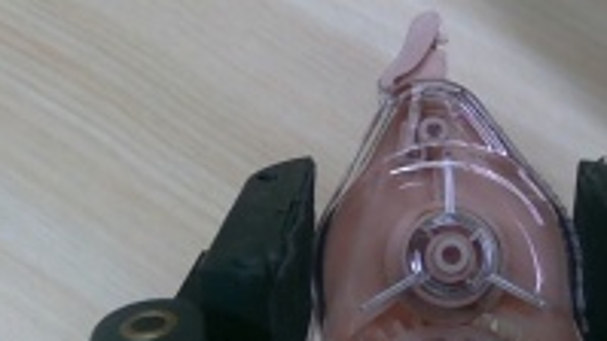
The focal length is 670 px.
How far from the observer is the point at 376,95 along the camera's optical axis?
0.499ft

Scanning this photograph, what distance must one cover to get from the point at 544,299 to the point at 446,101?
30 millimetres

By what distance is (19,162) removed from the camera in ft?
0.519

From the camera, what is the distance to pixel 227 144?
0.153 meters

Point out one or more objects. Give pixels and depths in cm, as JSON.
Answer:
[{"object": "pink correction tape", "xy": [446, 305], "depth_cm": 7.9}]

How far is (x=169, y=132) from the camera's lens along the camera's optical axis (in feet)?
0.511

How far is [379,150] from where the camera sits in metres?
0.090

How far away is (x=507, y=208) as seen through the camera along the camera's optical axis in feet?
0.277

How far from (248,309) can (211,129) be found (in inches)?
3.47

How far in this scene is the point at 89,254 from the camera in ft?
0.491

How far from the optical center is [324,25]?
15.9 cm

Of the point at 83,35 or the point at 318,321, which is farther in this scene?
the point at 83,35

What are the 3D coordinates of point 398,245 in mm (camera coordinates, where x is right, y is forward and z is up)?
(12, 83, -9)

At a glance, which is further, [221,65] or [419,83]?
[221,65]

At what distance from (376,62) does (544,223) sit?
3.07 inches

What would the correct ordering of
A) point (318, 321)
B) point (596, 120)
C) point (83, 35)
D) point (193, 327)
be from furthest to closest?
point (83, 35), point (596, 120), point (318, 321), point (193, 327)

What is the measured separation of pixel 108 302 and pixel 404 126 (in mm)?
85

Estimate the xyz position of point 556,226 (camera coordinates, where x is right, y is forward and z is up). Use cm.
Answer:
(3.4, 8.7, -0.8)
